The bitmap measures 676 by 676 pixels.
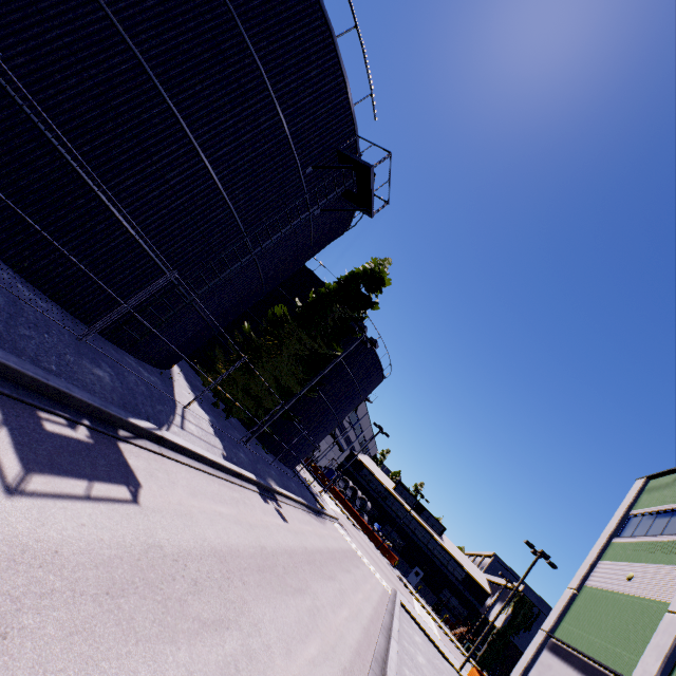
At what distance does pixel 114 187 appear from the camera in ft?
31.3

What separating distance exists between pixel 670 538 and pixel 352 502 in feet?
160

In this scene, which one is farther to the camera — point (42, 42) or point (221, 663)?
point (42, 42)

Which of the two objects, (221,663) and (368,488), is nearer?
(221,663)

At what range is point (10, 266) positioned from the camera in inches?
350

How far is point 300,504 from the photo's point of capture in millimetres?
20453

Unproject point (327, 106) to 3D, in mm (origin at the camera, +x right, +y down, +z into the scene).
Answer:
(-367, -8488, 12375)

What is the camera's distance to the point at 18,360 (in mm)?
5469

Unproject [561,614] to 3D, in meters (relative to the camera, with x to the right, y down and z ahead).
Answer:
(10.94, 13.52, 16.55)

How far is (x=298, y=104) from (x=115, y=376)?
419 inches

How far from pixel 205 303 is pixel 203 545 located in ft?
30.8

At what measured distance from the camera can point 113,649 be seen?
3484 mm

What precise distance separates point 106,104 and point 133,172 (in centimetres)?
165

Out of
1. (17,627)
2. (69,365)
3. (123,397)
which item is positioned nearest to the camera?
(17,627)

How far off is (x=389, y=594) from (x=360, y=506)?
37.2m

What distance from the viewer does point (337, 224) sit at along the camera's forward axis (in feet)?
56.8

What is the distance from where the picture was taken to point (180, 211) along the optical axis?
1085cm

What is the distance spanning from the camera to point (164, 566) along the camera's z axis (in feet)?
17.0

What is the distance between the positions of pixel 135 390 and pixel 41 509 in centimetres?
676

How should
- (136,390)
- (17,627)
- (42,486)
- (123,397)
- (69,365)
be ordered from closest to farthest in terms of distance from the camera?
(17,627)
(42,486)
(69,365)
(123,397)
(136,390)

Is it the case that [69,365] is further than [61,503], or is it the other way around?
[69,365]

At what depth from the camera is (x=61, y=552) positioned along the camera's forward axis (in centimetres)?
383

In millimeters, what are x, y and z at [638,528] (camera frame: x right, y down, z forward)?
(14808, 9395, 16656)
